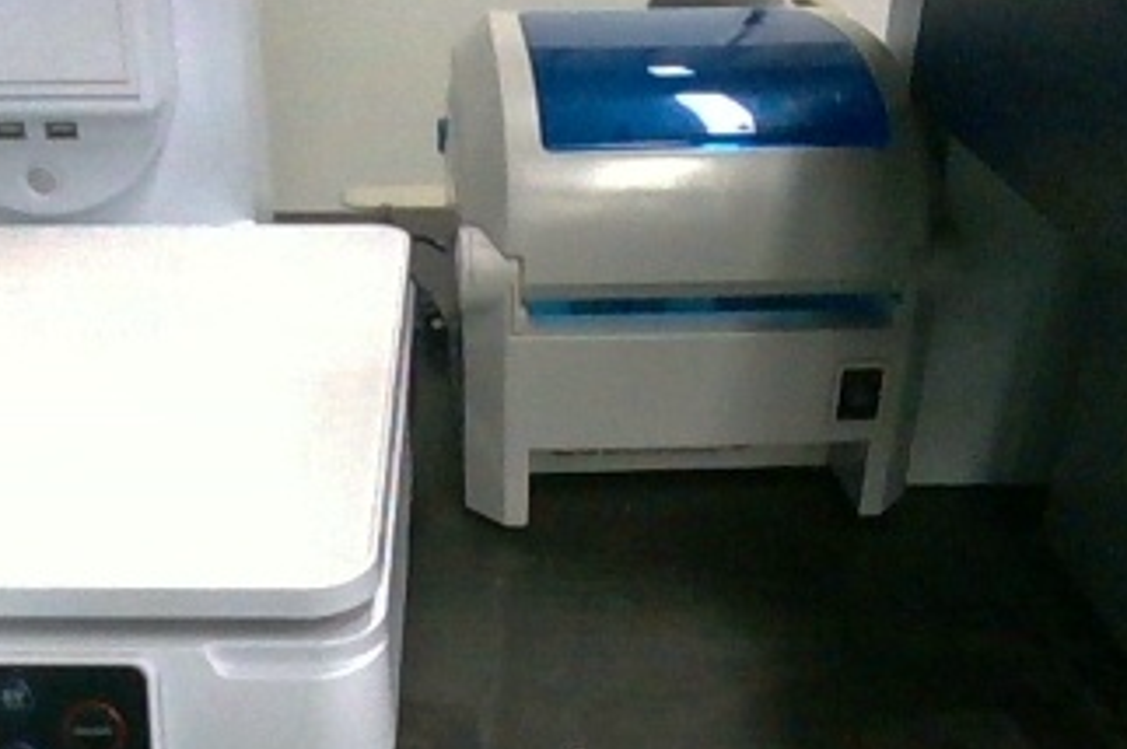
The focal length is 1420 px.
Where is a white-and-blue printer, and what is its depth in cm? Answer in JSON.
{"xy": [687, 187], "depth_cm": 49.0}
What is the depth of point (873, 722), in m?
0.45
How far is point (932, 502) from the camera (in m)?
0.57
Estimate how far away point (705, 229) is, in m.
0.49
